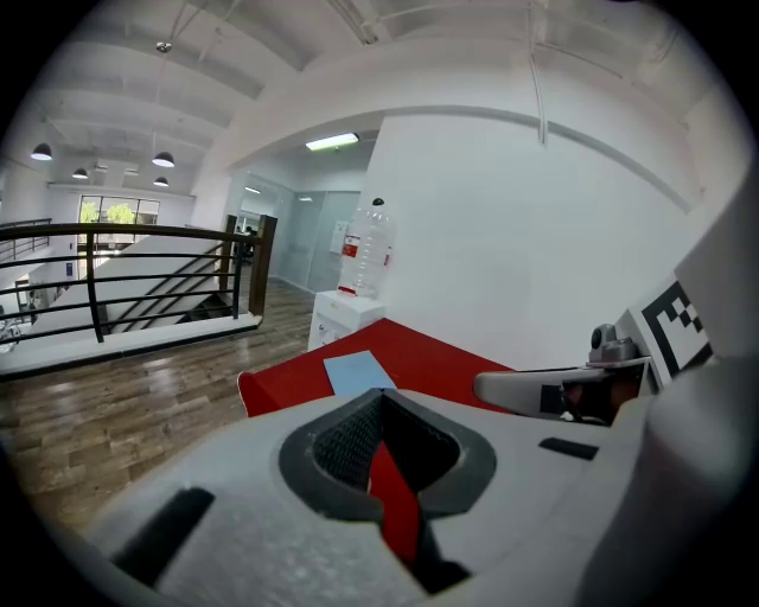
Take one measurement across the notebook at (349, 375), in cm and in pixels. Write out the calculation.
Actual span ~ 15.3 cm
Opposite edges: (329, 380), (383, 368)
Span in the image = sqrt((383 - 329)**2 + (380 - 368)**2) = 55 px
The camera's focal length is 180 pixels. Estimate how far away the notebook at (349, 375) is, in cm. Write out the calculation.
Distance = focal length * actual span / span in the image = 180 * 15.3 / 55 = 50.1 cm
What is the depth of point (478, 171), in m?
0.770
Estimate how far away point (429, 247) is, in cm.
92.5
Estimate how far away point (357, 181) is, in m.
3.327
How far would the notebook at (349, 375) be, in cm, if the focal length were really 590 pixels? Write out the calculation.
Distance = focal length * actual span / span in the image = 590 * 15.3 / 55 = 164.1 cm
